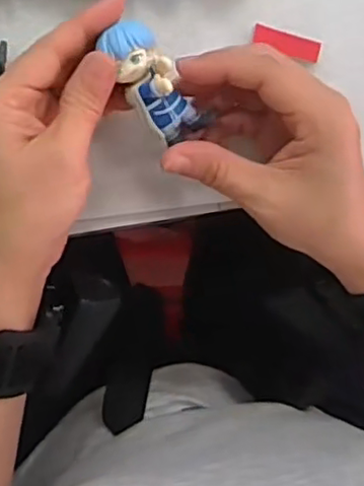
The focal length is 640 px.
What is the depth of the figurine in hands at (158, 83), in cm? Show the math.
Endpoints: (113, 24), (188, 139)
Real size ~ 6.3 cm
Size in the image = sqrt((188 - 113)**2 + (139 - 24)**2) = 137 px
Distance = focal length * real size / size in the image = 640 * 6.3 / 137 = 29.4 cm
